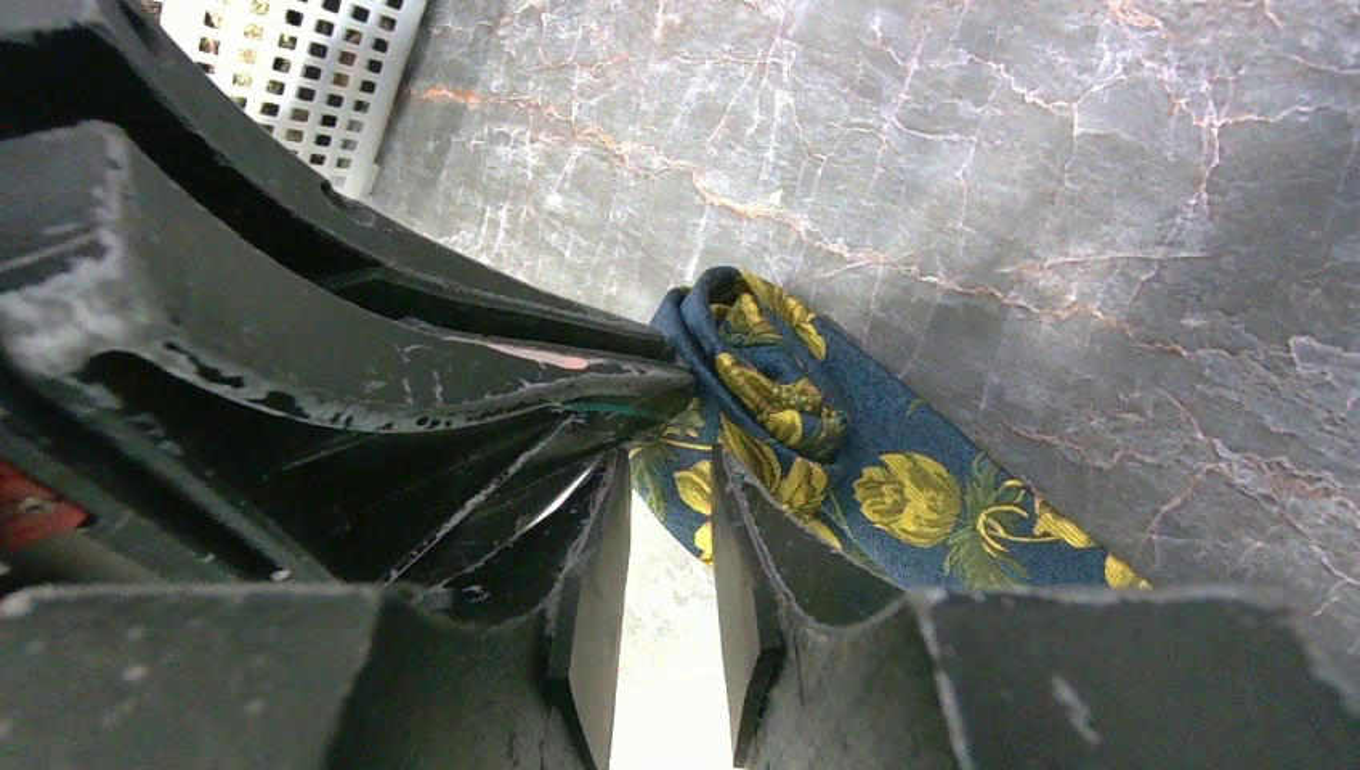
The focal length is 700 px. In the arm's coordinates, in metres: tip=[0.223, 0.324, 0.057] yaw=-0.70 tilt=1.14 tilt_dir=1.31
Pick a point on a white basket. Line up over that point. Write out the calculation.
White basket: at (303, 56)
Where the gripper would land: (669, 465)
Offset right in the image ~ -0.214 m
Offset up in the image ~ 0.173 m
Image right, in the arm's axes = (cos(yaw), sin(yaw)) = (cos(-0.70), sin(-0.70)) = (0.765, -0.644)
Image up, in the arm's axes = (-sin(yaw), cos(yaw)) = (0.644, 0.765)
Move = offset right * image right + offset up * image up = -0.214 * (0.765, -0.644) + 0.173 * (0.644, 0.765) = (-0.052, 0.270) m
Target = tip + move = (0.223, 0.324) + (-0.052, 0.270) = (0.171, 0.594) m
Length of the move = sqrt((-0.052)**2 + 0.270**2) = 0.275 m
Lined up to begin with (within 0.02 m)? 0.275 >= 0.02, so no
